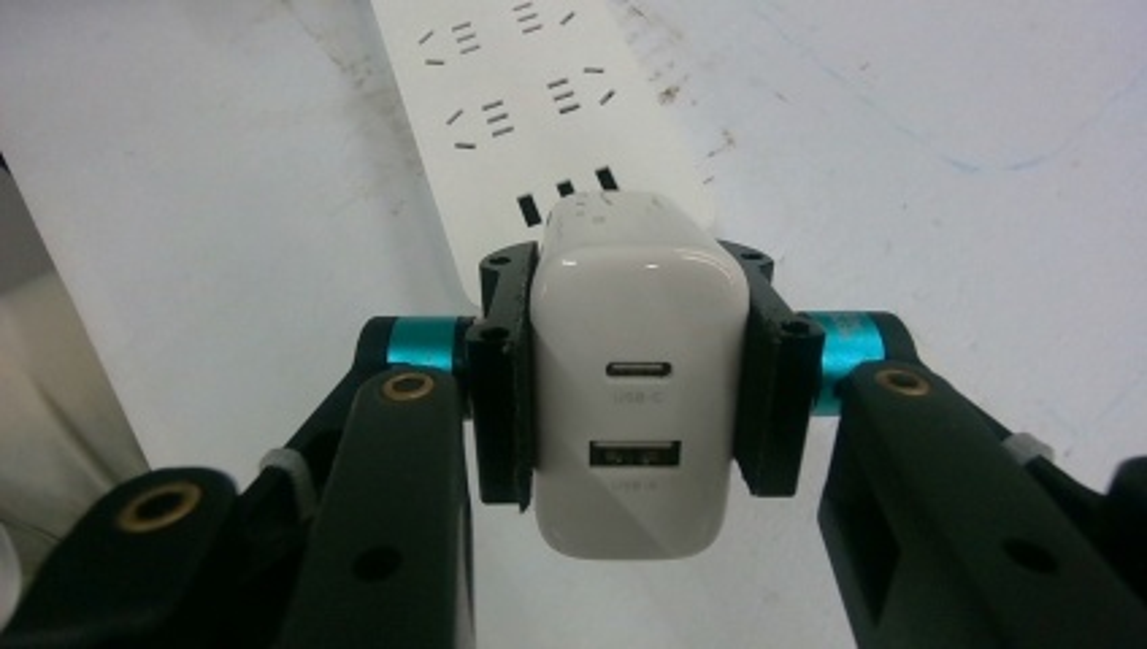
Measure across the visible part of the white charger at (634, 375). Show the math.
Real size ≈ 3.1 cm
Opposite edges: (536, 375), (737, 375)
Apparent size = 737 − 536 = 201 px
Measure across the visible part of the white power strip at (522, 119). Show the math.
Real size ≈ 8.4 cm
Opposite edges: (419, 153), (643, 80)
Apparent size = √((643 − 419)² + (153 − 80)²) = 236 px
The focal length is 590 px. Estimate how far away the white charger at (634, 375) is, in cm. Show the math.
Depth = focal length × real size ÷ apparent size = 590 × 3.1 ÷ 201 = 9.1 cm
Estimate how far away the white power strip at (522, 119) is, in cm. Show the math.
Depth = focal length × real size ÷ apparent size = 590 × 8.4 ÷ 236 = 21.0 cm
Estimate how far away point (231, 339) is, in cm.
21.8
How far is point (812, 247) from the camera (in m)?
0.216
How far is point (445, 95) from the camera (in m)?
0.216
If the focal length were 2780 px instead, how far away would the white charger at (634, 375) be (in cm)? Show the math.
Depth = focal length × real size ÷ apparent size = 2780 × 3.1 ÷ 201 = 42.9 cm
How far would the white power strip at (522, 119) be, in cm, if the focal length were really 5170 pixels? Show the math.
Depth = focal length × real size ÷ apparent size = 5170 × 8.4 ÷ 236 = 184.0 cm
